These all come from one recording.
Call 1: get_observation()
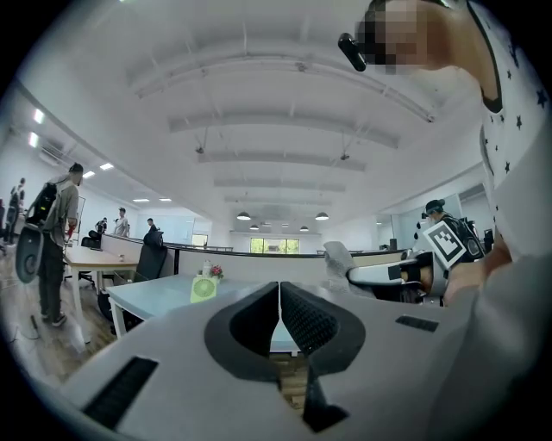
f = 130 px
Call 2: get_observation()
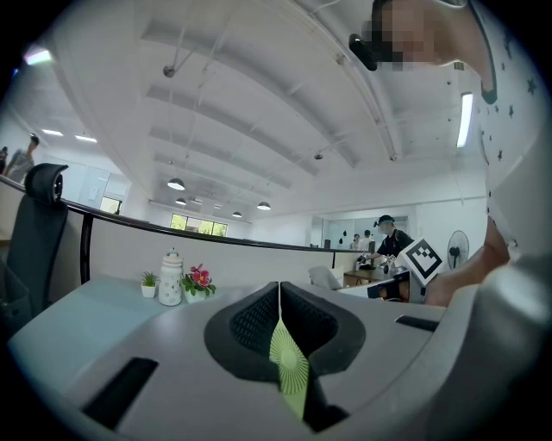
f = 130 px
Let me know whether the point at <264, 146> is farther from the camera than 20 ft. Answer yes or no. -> no
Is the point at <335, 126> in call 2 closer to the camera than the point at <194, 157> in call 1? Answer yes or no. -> yes
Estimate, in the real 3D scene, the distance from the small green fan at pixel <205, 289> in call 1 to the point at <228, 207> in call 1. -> around 21.3 ft
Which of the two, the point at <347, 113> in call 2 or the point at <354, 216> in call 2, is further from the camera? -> the point at <354, 216> in call 2
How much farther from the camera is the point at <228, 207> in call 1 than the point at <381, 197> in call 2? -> 12.3 ft
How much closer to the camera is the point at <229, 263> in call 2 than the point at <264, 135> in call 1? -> 7.3 ft
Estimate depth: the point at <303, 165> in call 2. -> around 13.2 ft
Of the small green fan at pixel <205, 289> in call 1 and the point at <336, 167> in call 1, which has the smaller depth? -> the small green fan at pixel <205, 289> in call 1
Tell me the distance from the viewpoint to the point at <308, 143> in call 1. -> around 10.0 ft
